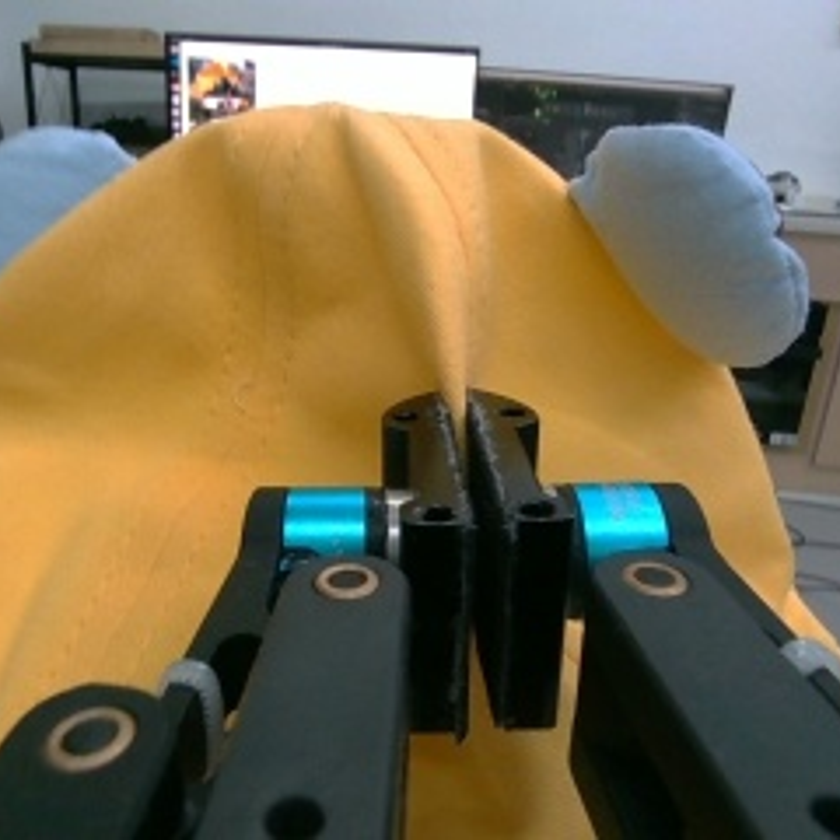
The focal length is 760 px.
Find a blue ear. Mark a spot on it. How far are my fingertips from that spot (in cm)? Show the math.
Where the fingertips would meet: pixel (434, 463), depth ~ 11.2 cm
Blue ear: pixel (670, 194), depth ~ 14.3 cm
Forward = object depth - fingertip depth = 14.3 - 11.2 = 3.1 cm
Right of the fingertips ~ 4.7 cm
Down from the fingertips ~ -4.9 cm
Total distance = sqrt(forward**2 + right**2 + down**2) = sqrt(3.1**2 + 4.7**2 + (-4.9)**2) = 7.5 cm
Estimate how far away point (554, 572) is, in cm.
8.0
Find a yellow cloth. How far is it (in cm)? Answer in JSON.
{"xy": [334, 260], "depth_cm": 14.5}
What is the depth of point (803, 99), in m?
2.553
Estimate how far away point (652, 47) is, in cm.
257.6
